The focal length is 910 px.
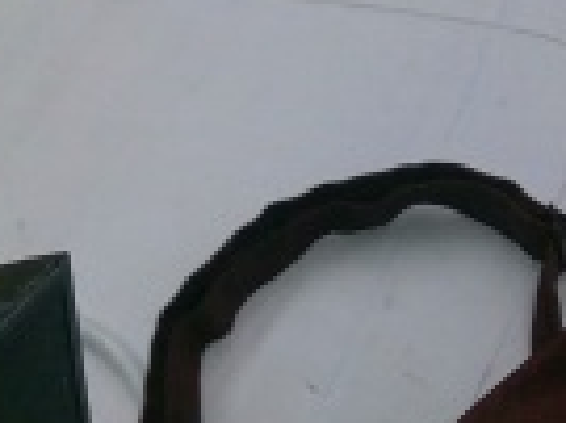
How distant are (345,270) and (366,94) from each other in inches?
2.47

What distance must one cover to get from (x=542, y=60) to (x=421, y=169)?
0.205 feet

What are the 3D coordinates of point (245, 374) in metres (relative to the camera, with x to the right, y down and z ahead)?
(-0.009, 0.041, 0.230)

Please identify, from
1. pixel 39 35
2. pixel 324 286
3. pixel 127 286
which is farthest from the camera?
pixel 39 35

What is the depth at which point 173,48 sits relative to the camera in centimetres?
31.5

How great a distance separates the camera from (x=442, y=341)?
0.218 metres

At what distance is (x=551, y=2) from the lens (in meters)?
0.276

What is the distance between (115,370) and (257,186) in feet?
0.213

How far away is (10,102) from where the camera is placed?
32.3 cm

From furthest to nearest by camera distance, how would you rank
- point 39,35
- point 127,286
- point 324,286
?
point 39,35 > point 127,286 > point 324,286

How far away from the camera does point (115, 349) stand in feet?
0.809

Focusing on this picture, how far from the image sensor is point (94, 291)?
0.859ft

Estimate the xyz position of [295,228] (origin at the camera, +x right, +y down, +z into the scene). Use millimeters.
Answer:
(4, 4, 239)

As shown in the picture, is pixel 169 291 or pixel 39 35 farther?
pixel 39 35

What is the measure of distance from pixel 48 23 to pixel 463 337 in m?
0.204

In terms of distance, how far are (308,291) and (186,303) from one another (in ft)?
0.103

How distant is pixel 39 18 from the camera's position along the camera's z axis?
34.7 centimetres

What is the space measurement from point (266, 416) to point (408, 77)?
113 millimetres

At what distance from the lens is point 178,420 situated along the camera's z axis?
220 millimetres

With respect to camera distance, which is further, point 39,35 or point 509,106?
point 39,35

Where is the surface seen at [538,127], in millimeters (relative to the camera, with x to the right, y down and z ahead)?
(72, -24, 248)

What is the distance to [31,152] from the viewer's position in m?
0.304
